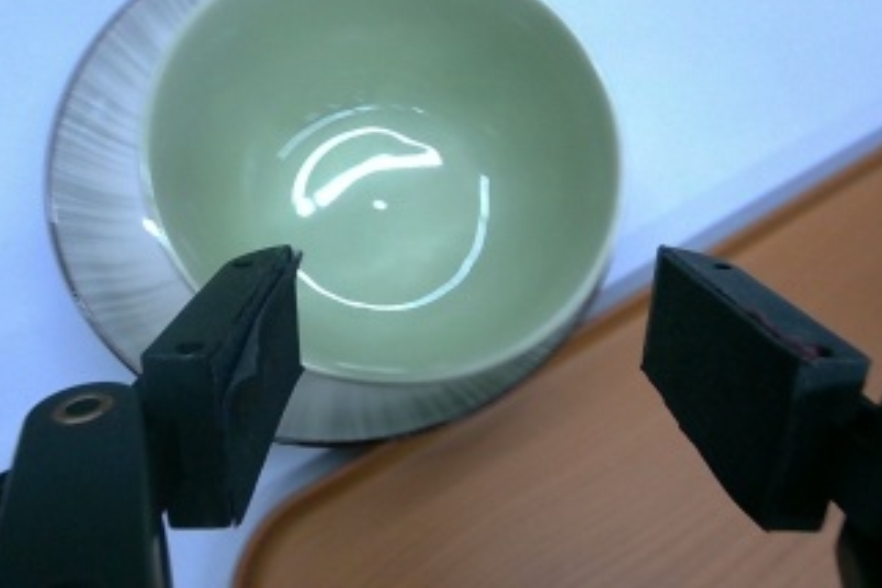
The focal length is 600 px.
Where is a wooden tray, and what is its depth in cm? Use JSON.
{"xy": [556, 493], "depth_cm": 19.7}
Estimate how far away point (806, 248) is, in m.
0.230
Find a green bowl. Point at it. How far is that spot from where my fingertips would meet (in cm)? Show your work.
Where the fingertips would meet: at (471, 292), depth ≈ 11.2 cm
Green bowl: at (383, 130), depth ≈ 22.0 cm
Forward = object depth − fingertip depth = 22.0 − 11.2 = 10.8 cm
Right of the fingertips ≈ -2.2 cm
Down from the fingertips ≈ -5.3 cm
Total distance = √(forward² + right² + down²) = √(10.8² + (-2.2)² + (-5.3)²) = 12.2 cm
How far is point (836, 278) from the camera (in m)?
0.227
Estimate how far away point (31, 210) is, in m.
0.206
